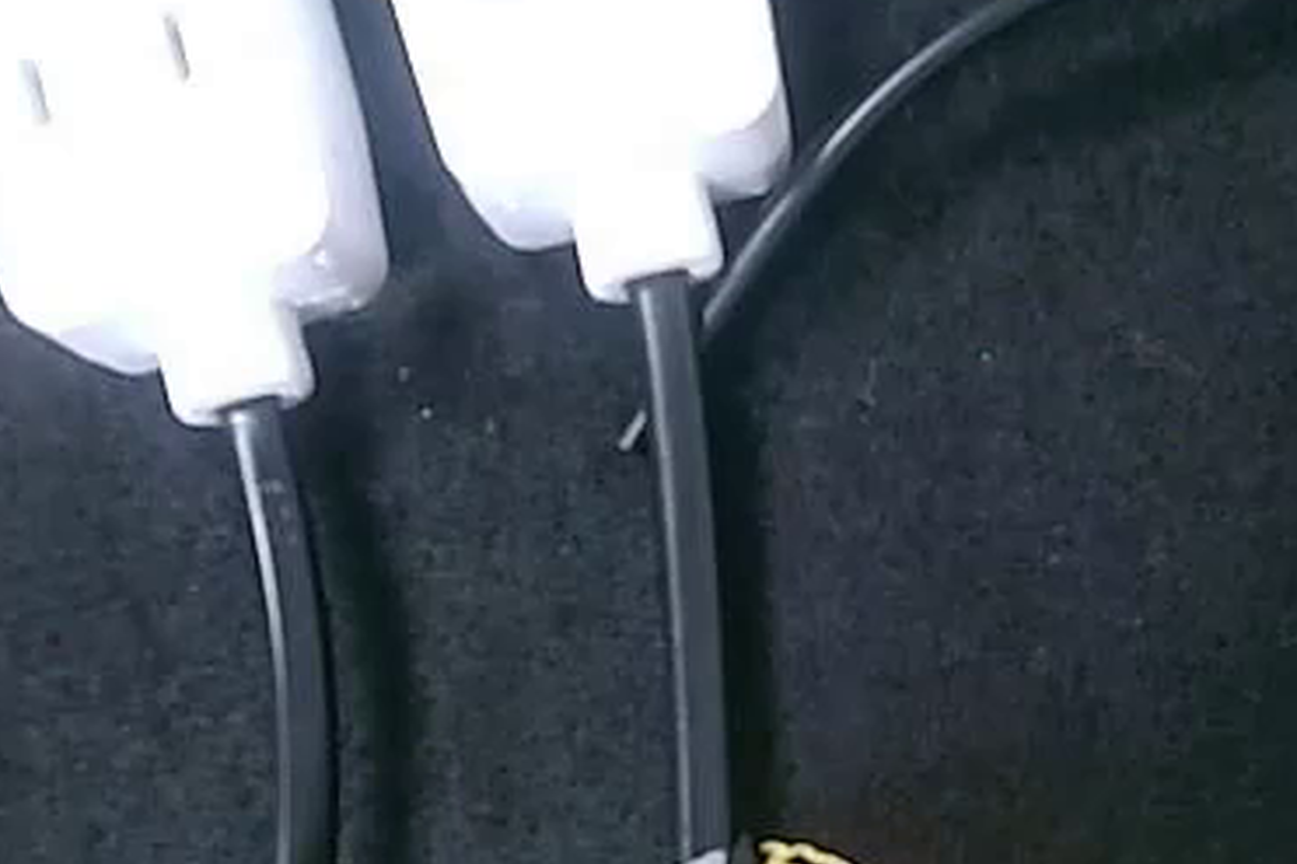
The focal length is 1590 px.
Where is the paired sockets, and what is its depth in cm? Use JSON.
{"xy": [596, 12], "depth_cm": 12.4}
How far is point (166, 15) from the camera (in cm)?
12.7
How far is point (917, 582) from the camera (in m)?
0.138
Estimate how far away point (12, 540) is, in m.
0.143
